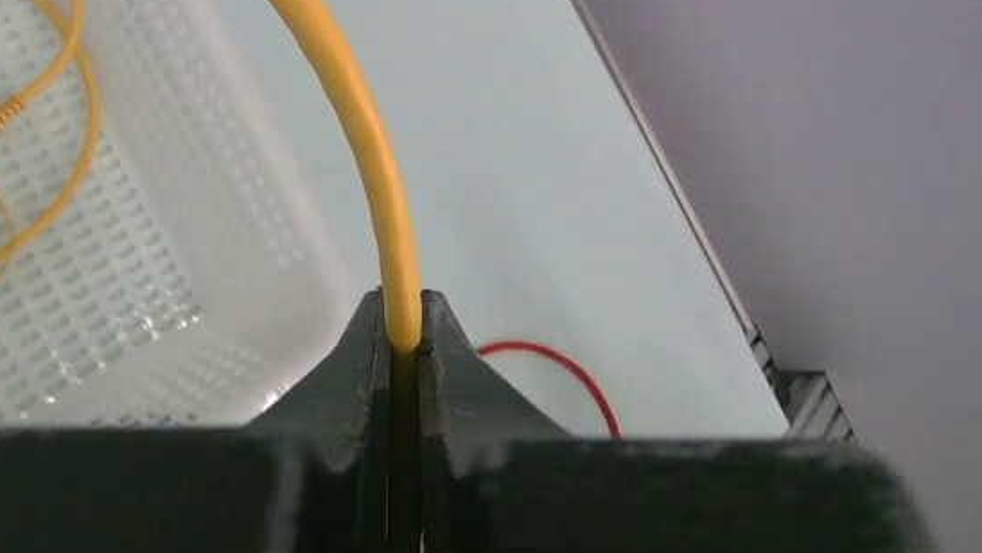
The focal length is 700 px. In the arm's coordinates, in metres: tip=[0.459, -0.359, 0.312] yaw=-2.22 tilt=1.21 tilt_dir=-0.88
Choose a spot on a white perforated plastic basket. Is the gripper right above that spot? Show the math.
White perforated plastic basket: pixel (178, 298)
Going straight down, the gripper lands at: (143, 368)
Offset right in the image ≈ 0.017 m
Offset up in the image ≈ 0.040 m
Image right, in the arm's axes = (cos(yaw), sin(yaw)) = (cos(-2.22), sin(-2.22)) = (-0.605, -0.797)
Image up, in the arm's axes = (-sin(yaw), cos(yaw)) = (0.797, -0.605)
Move = offset right * image right + offset up * image up = 0.017 * (-0.605, -0.797) + 0.040 * (0.797, -0.605) = (0.022, -0.038) m
Goal = tip + move = (0.459, -0.359) + (0.022, -0.038) = (0.481, -0.397) m
Distance to move = sqrt(0.022^2 + (-0.038)^2) = 0.044 m
Lined up (within 0.02 m)? 0.044 >= 0.02, so no
